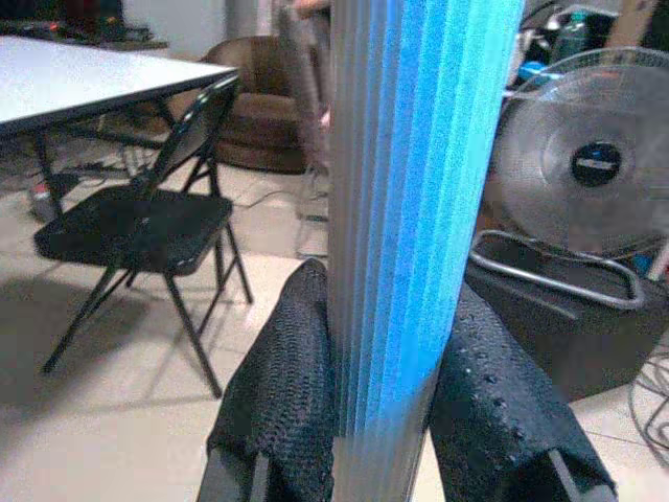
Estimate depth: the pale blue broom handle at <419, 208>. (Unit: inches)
about 2.2 in
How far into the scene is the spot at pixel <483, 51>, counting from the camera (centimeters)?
about 5.1 cm
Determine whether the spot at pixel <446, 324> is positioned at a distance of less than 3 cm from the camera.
no
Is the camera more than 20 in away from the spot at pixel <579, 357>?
yes
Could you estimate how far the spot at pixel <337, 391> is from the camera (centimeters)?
about 7.3 cm
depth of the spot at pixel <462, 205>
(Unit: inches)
about 2.3 in
